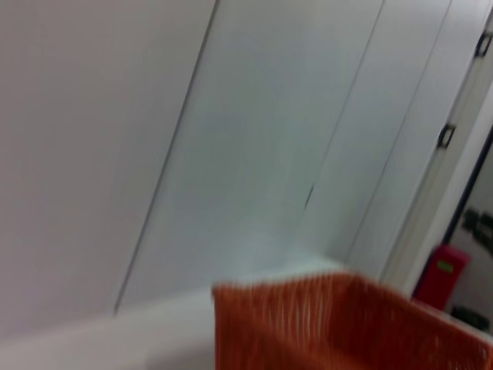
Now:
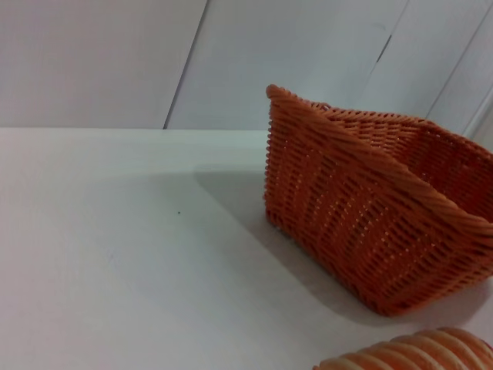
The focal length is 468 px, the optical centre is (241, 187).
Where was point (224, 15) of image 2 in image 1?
[165, 214]
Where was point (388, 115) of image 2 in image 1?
[319, 279]
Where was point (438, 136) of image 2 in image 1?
[365, 290]
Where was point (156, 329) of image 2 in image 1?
out of view
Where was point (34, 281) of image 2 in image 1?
out of view
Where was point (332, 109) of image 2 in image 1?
[269, 288]
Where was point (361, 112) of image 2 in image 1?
[296, 284]
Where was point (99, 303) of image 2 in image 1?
out of view
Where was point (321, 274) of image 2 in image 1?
out of view
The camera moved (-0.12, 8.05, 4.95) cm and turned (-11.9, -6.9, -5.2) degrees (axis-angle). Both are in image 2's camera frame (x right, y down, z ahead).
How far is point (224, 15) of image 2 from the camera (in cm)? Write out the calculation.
In image 1: (165, 214)
Lens distortion: small
Corrected for the turn = (165, 214) rotated by (11.9, 6.9, 5.2) degrees = (224, 112)
Shift in y = 112 - 15 = 97 px
Pixels from centre = 112 - 187 = -75 px
Depth = (focal length * move down - pixels from centre * move ahead) / shift = (468 * 8.05 - (-75) * 4.95) / 97 = (3767.4 - (-371.25)) / 97 = 4138.65 / 97 = 42.7 cm
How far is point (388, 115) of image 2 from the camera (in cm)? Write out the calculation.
In image 1: (319, 279)
Lens distortion: small
Corrected for the turn = (319, 279) rotated by (11.9, 6.9, 5.2) degrees = (372, 191)
Shift in y = 191 - 115 = 76 px
Pixels from centre = 191 - 187 = 4 px
Depth = (focal length * move down - pixels from centre * move ahead) / shift = (468 * 8.05 - 4 * 4.95) / 76 = (3767.4 - 19.8) / 76 = 3747.6 / 76 = 49.3 cm
